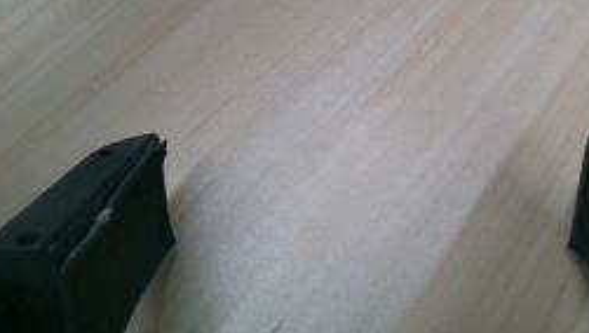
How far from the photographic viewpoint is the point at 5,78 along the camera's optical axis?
0.12m

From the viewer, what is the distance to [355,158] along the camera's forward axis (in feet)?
0.36

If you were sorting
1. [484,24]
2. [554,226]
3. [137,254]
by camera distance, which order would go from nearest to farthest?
[137,254], [554,226], [484,24]

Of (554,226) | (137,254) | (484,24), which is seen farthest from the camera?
(484,24)

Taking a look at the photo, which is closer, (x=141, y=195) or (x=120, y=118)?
(x=141, y=195)

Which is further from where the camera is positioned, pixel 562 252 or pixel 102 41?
pixel 102 41

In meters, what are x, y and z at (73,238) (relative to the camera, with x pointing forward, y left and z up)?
(0.066, 0.027, -0.009)

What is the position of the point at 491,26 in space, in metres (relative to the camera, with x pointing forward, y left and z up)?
(0.123, -0.049, 0.035)

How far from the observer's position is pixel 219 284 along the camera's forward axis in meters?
0.10

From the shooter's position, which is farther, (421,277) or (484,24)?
(484,24)

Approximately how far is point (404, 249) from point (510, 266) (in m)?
0.02

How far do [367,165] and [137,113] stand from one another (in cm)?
5.3

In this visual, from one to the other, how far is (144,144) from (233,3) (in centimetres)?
5.8

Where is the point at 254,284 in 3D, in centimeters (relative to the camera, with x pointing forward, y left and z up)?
(10.0, 0.7, -2.3)

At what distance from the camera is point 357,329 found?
0.10m

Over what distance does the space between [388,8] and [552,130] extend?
49 mm

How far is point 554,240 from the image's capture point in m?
0.10

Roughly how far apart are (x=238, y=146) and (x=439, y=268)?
4.9cm

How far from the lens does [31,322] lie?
0.06 m

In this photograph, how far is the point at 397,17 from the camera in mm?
125

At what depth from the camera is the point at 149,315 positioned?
99mm

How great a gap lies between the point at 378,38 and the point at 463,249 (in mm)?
54

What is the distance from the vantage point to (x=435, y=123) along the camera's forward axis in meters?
0.11
